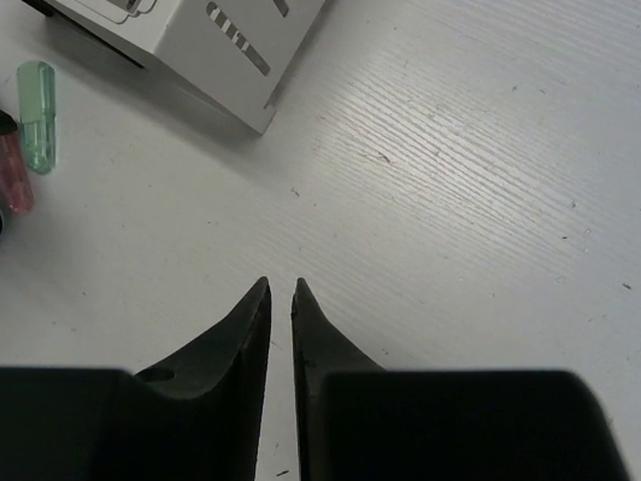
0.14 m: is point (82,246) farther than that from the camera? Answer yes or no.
Yes.
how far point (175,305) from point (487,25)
0.270 m.
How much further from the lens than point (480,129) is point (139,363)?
0.046 m.
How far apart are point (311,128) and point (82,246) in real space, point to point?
0.193 m.
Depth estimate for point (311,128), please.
0.309 m.
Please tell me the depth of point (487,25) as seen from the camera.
0.286 m.
